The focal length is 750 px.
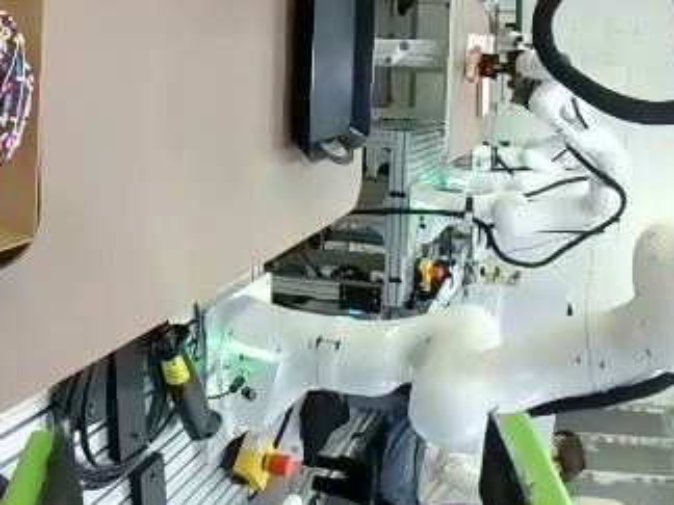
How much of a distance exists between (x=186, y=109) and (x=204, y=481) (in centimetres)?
66.8

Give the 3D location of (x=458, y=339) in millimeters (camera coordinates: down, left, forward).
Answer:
(118, -164, 1001)

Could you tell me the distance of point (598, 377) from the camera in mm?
864

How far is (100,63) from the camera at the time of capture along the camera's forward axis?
1.597 ft

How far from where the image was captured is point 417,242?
2.731 meters

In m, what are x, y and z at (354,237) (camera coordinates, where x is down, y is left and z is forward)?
(-0.053, -0.066, 2.776)

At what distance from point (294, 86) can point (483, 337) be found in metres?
0.426

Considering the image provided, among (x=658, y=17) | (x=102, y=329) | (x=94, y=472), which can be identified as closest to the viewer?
(x=102, y=329)

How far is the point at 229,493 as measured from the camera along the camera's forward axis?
46.83 inches

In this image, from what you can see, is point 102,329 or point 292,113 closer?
point 102,329

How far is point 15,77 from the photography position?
1.133ft

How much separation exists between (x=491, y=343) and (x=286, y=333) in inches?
11.55

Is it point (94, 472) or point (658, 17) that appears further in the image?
point (658, 17)

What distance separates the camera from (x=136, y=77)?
53.4 centimetres

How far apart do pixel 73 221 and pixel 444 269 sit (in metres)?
2.597

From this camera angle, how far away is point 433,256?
291.1 centimetres

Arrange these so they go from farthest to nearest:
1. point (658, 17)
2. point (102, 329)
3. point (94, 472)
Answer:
point (658, 17) → point (94, 472) → point (102, 329)

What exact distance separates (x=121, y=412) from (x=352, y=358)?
354 mm

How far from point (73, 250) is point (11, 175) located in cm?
11.1

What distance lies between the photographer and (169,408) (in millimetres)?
944

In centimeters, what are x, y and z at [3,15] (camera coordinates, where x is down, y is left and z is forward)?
(-11.6, 16.5, 33.5)

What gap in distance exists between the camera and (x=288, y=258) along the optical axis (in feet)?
9.546
